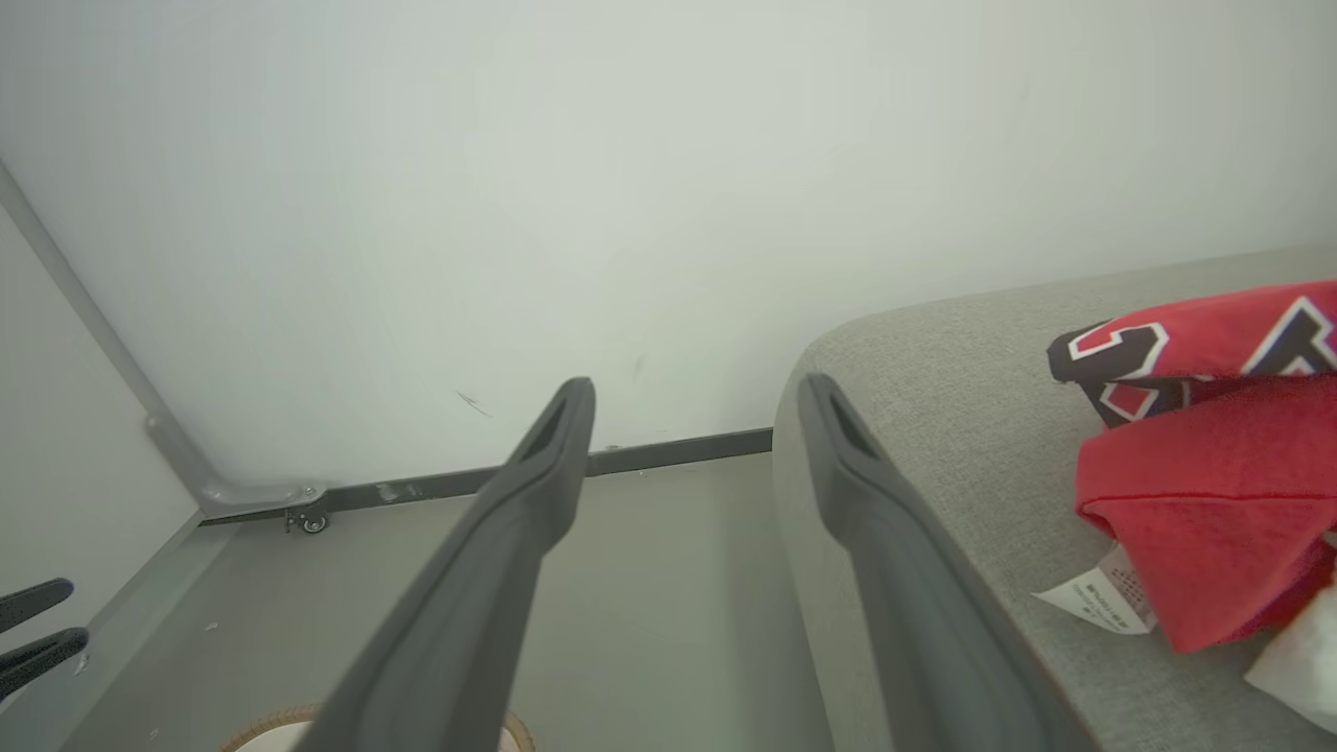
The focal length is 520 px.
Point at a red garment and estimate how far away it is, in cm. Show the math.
Pixel: (1209, 478)
Endpoints: (1189, 300), (1251, 632)
Span in pixels = sqrt((1251 - 1189)^2 + (632 - 300)^2) = 338 px
True span: about 11.4 cm
Distance = focal length * true span / span in pixels = 520 * 11.4 / 338 = 17.5 cm
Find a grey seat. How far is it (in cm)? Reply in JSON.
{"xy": [940, 369], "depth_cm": 37.4}
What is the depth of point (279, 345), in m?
0.779
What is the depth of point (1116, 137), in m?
0.618
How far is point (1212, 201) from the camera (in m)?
0.657
